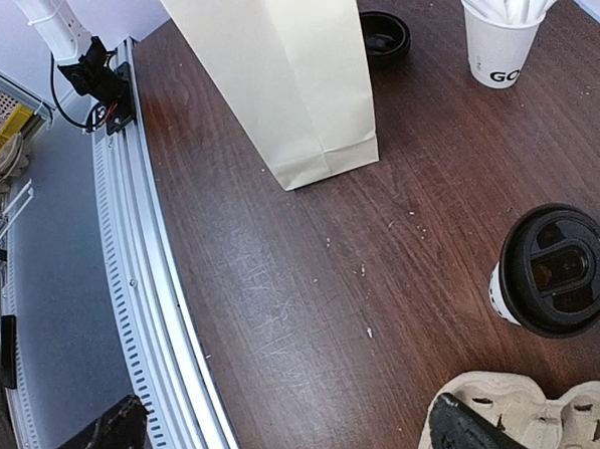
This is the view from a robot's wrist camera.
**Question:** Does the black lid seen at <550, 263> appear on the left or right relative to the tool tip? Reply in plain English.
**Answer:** To bring the tool in line with the black lid seen at <550, 263>, nudge it right.

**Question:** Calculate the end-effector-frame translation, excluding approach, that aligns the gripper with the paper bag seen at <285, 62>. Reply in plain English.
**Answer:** Pointing the fingers straight at the paper bag calls for a shift of 0.1 cm left and 11.2 cm up.

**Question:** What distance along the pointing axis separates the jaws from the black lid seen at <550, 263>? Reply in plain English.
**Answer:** The forward distance from the fingertips along the approach axis to the black lid seen at <550, 263> is 8.3 cm.

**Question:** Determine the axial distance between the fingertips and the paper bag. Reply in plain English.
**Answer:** The approach depth from the fingertips to the paper bag is about 18.3 cm.

